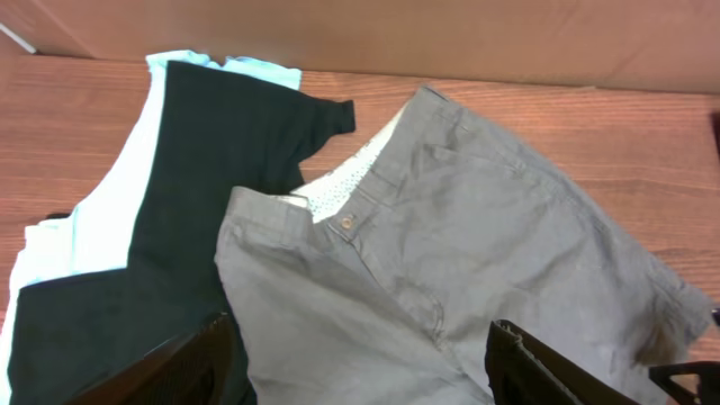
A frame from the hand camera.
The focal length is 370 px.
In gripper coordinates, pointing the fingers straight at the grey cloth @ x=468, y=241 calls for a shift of 5.9 inches to the right and 7.9 inches down.
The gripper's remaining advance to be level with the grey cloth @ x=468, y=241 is 14.5 inches.
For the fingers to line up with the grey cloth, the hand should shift 5.9 inches to the right.
